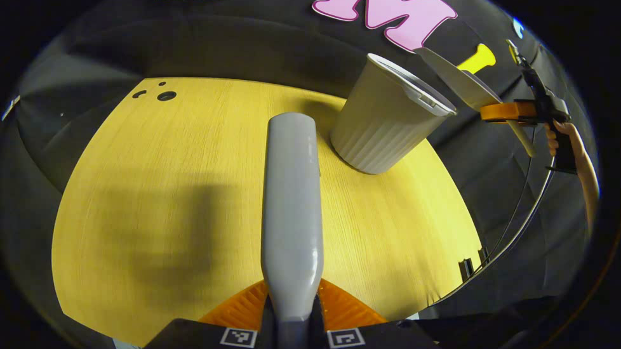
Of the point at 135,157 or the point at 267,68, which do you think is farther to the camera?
the point at 267,68

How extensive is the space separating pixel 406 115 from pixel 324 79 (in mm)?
423

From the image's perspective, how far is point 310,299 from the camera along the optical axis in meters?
0.09

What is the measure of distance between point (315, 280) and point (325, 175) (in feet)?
1.20

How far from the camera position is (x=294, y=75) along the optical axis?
24.47 inches

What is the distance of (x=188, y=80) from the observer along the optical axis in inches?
21.13

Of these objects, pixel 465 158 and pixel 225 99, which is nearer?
pixel 225 99

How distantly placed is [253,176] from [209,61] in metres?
0.49

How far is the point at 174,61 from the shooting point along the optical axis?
0.46m

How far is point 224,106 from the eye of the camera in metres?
0.49

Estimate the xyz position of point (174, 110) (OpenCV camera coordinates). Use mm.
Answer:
(-353, -203, 427)

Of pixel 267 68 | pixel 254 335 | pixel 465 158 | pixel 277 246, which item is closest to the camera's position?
pixel 254 335

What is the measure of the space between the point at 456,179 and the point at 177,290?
1289 mm

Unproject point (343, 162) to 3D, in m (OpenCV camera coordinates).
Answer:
(0.082, -0.035, 0.501)

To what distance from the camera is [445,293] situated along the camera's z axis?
34.8cm

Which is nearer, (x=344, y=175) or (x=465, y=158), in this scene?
(x=344, y=175)

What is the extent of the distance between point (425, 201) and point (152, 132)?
29.96 inches

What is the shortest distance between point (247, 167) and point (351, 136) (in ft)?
0.78

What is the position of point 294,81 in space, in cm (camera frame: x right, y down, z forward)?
(-4.8, -37.5, 64.9)

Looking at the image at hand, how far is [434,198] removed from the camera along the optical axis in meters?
0.56

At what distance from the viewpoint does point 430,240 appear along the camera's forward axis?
17.40 inches

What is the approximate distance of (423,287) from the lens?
13.56 inches

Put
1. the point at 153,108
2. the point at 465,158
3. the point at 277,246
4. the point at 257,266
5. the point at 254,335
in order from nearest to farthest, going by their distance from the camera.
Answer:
the point at 254,335
the point at 277,246
the point at 257,266
the point at 153,108
the point at 465,158
